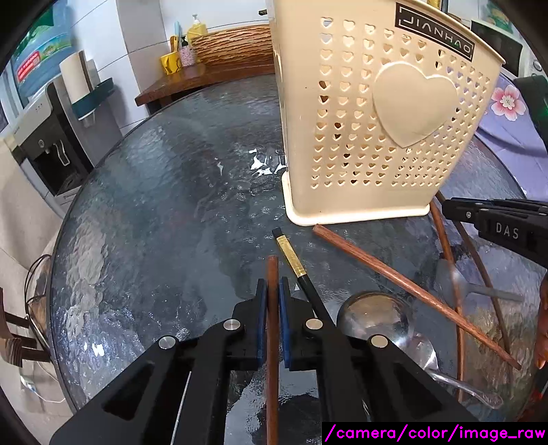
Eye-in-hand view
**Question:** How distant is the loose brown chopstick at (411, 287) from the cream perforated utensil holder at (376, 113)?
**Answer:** It's about 11.0 centimeters.

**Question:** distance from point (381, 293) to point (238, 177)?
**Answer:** It comes to 15.8 centimeters.

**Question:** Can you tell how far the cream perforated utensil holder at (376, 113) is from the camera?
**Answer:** 8.0 centimeters, roughly.

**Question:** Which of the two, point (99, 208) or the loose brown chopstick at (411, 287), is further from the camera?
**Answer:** I'd go with point (99, 208).

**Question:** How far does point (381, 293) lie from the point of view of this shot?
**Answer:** Around 12.0 centimeters.

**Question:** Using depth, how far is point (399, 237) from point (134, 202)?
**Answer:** Approximately 25.8 centimeters.

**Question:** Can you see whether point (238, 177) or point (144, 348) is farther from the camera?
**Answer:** Probably point (238, 177).

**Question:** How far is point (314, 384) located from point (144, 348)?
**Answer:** About 11.5 centimeters, straight-line.

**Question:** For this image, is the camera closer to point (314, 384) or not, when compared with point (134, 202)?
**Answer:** Yes.

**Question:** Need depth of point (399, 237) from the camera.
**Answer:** Around 14.7 centimeters.

